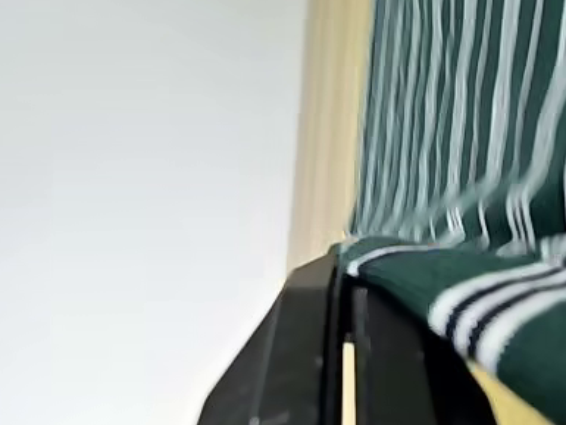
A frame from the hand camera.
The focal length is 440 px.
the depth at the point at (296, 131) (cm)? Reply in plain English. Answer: The point at (296, 131) lies at roughly 73.7 cm from the camera.
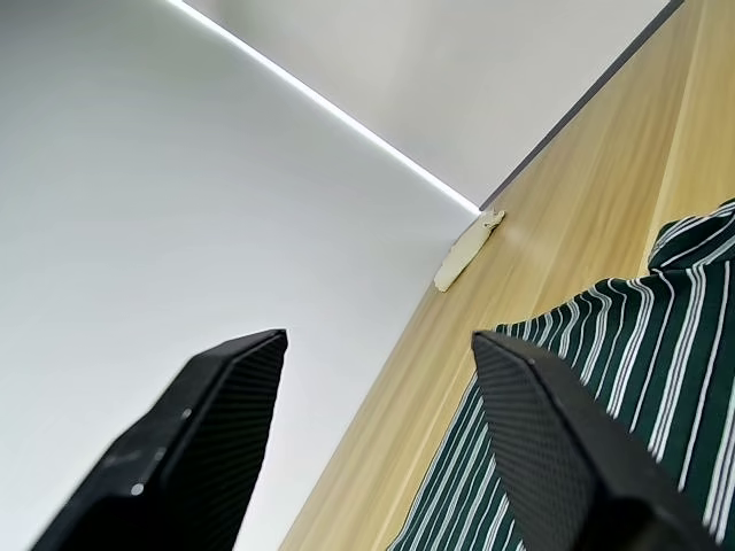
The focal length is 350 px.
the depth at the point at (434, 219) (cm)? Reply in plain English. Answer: The point at (434, 219) lies at roughly 98.7 cm from the camera.
